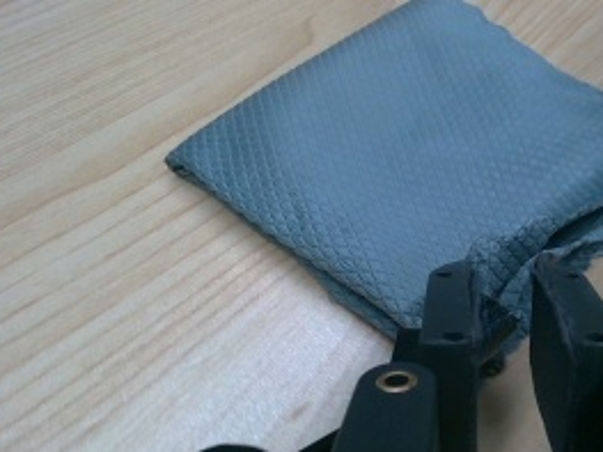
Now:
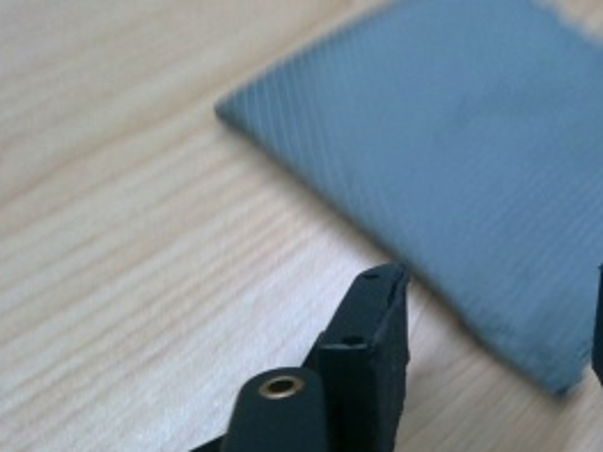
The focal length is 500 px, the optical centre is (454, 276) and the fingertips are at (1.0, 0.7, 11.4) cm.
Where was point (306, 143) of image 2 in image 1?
[257, 186]
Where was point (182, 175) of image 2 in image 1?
[132, 229]
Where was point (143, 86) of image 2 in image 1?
[95, 137]
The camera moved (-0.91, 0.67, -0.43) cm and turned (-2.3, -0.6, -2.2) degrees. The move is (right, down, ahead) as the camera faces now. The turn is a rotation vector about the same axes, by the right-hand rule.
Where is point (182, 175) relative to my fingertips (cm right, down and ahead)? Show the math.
Same point in image 1: (132, 229)
Lens distortion: small
Without the rotation = (132, 229) rotated by (2.3, 0.6, 2.2) degrees = (140, 197)
Parallax in x = 140 − 182 = -42 px
Pixels from centre = 140 − 454 = -314 px
Depth = (focal length × move right − pixels from centre × move ahead) ÷ parallax = (500 × (-0.91) − (-314) × (-0.43)) ÷ (-42) = (-455 − 135.02) ÷ (-42) = -590.02 ÷ (-42) = 14.0 cm
Right of the camera = (x − centre x) × depth ÷ focal length = (182 − 454) × 14.0 ÷ 500 = -7.6 cm
Down from the camera = (y − centre y) × depth ÷ focal length = (175 − 276) × 14.0 ÷ 500 = -2.8 cm
From the fingertips = (right, down, depth) − fingertips = (-7.6, -2.8, 14.0) − (1.0, 0.7, 11.4) = (-8.6, -3.5, 2.6) cm
Between the fingers? no
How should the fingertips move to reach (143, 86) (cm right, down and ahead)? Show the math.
Same point in image 1: (95, 137)
Lens distortion: small
Without the rotation = (95, 137) rotated by (2.3, 0.6, 2.2) degrees = (104, 103)
Parallax in x = 104 − 143 = -39 px
Pixels from centre = 104 − 454 = -350 px
Depth = (focal length × move right − pixels from centre × move ahead) ÷ parallax = (500 × (-0.91) − (-350) × (-0.43)) ÷ (-39) = (-455 − 150.5) ÷ (-39) = -605.5 ÷ (-39) = 15.5 cm
Right of the camera ≈ -9.8 cm
Down from the camera ≈ -6.0 cm
From the fingertips = (right, down, depth) − fingertips = (-9.8, -6.0, 15.5) − (1.0, 0.7, 11.4) = (-10.8, -6.7, 4.1) cm
Between the fingers? no
